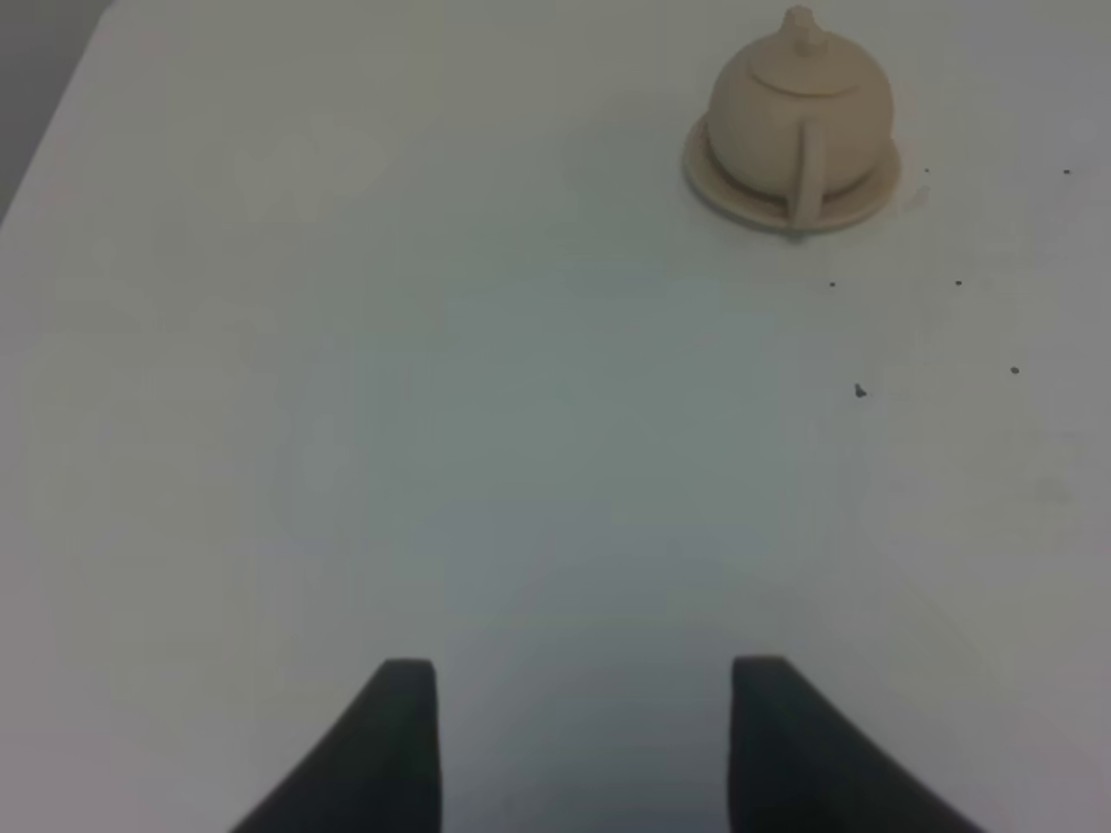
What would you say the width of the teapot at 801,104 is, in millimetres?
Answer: ~102 mm
